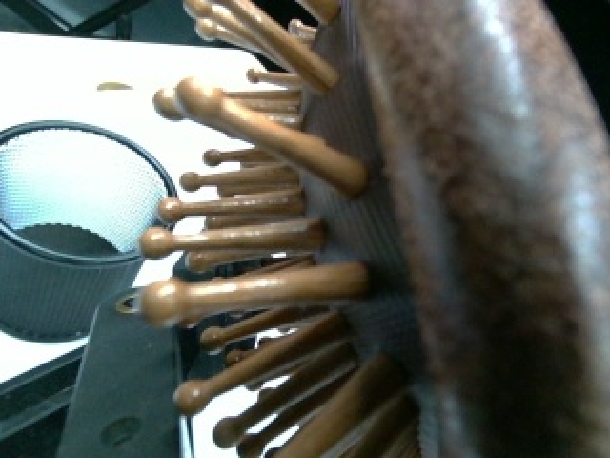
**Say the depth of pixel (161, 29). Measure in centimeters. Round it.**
About 86 cm from the camera.

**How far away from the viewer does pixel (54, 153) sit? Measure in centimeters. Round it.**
Pixel (54, 153) sits about 24 cm away.

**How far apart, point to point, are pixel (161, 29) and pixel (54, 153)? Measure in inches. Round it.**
approx 29 in

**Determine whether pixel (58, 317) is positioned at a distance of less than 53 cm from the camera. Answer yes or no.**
yes

